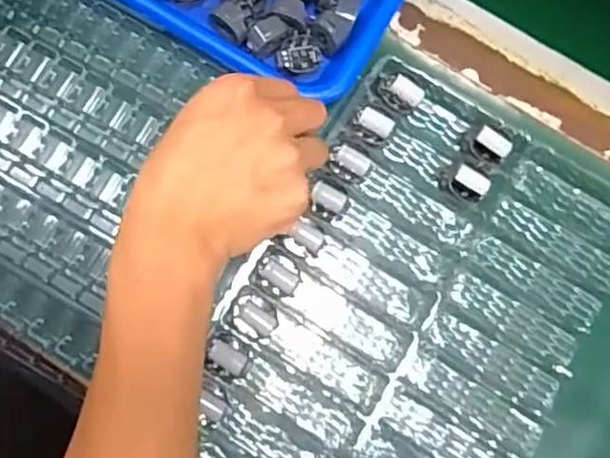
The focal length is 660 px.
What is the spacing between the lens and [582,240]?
43.8 cm

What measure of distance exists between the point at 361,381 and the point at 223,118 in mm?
185

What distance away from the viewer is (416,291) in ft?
1.394

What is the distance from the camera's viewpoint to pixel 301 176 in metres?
0.331

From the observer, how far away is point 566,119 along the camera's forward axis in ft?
1.471

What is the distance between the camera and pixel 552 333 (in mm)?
427

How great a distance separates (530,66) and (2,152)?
13.79 inches

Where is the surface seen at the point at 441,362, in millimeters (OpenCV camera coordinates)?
(81, 78, 419)

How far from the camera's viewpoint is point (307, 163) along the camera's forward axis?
0.345 meters

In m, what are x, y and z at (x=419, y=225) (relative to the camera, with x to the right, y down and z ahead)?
(0.071, -0.004, 0.428)

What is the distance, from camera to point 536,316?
0.428m

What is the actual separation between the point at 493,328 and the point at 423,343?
0.044 m

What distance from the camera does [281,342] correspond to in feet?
1.349

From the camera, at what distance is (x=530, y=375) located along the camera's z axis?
1.383 ft

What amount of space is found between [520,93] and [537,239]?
0.318 feet

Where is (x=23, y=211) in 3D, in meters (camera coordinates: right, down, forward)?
(-0.175, -0.012, 0.395)

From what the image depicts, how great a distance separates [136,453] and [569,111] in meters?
0.342

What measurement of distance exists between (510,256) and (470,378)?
0.261 ft
